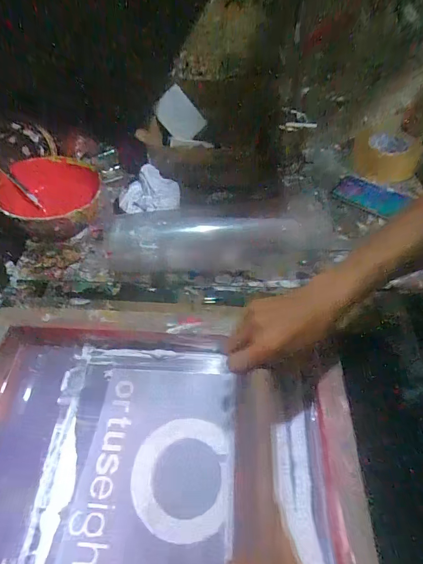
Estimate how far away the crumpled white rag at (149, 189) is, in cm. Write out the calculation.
Opposite edges: (118, 197), (180, 197)
Physical size: about 11.5 cm
Size in the image = 180 - 118 = 62 px
Focal length: about 330 px
Depth = focal length * physical size / size in the image = 330 * 11.5 / 62 = 61.2 cm
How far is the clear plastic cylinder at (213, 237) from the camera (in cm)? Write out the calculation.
Opposite edges: (107, 240), (320, 240)
Physical size: about 34.2 cm
Size in the image = 320 - 107 = 213 px
Depth = focal length * physical size / size in the image = 330 * 34.2 / 213 = 53.0 cm
